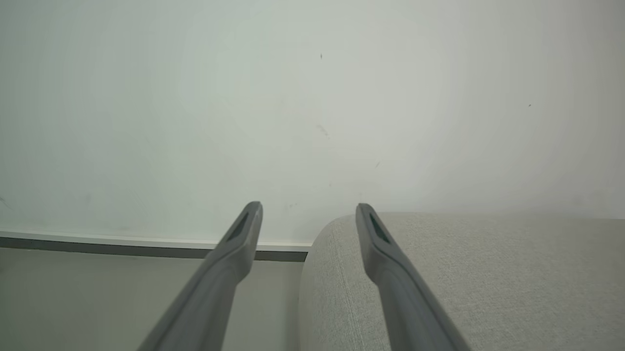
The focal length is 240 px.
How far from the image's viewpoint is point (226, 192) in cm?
64.8

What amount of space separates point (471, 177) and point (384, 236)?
723 mm

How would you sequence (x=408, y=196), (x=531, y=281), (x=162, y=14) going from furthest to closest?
(x=408, y=196) → (x=162, y=14) → (x=531, y=281)

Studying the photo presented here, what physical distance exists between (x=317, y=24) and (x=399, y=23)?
6.80 inches

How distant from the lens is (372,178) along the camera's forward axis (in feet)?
2.148

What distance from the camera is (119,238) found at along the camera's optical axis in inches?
26.87

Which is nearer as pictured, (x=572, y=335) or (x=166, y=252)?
(x=572, y=335)

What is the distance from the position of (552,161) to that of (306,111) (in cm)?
71.7

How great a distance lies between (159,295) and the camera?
23.98 inches

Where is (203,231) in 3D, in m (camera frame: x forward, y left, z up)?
(0.701, 0.317, -0.106)

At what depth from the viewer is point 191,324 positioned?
0.058 meters

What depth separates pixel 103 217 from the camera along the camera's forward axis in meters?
0.659

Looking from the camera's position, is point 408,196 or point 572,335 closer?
point 572,335

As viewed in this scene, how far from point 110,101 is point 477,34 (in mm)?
834

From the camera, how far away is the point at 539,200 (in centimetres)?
71.8

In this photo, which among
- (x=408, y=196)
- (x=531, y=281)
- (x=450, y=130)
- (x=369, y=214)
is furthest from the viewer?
(x=408, y=196)

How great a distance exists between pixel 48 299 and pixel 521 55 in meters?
1.279

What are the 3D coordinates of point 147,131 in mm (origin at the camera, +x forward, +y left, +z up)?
(561, 391, 153)

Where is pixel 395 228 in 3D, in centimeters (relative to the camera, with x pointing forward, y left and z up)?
(37.5, -13.1, -5.2)

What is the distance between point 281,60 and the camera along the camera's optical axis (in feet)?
1.675

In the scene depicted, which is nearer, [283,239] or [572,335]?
[572,335]

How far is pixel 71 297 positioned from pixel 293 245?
581mm

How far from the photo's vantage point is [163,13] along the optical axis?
45.9 centimetres
